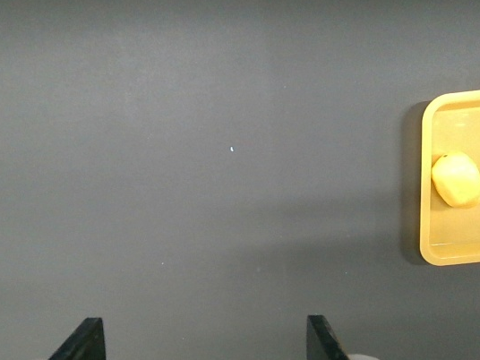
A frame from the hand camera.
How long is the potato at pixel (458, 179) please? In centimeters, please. About 8.6 centimeters
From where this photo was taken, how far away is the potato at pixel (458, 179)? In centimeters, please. About 49.8 centimeters
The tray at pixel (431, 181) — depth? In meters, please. About 0.542 meters
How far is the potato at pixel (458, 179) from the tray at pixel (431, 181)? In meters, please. About 0.046 meters
